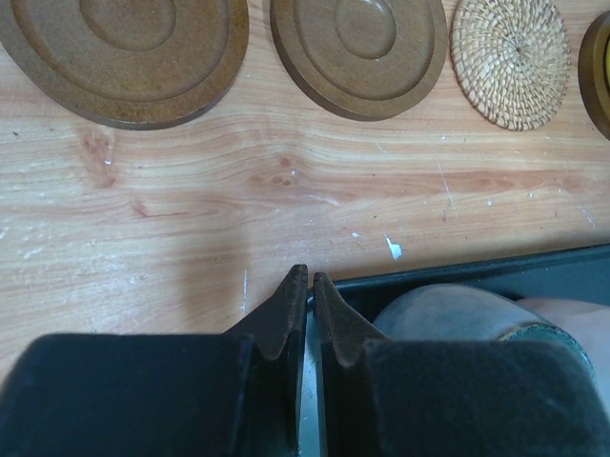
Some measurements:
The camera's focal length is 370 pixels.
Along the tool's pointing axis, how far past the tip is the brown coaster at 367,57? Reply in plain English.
Around 13.5 cm to go.
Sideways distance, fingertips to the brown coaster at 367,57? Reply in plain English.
Just about 3.1 cm to the right.
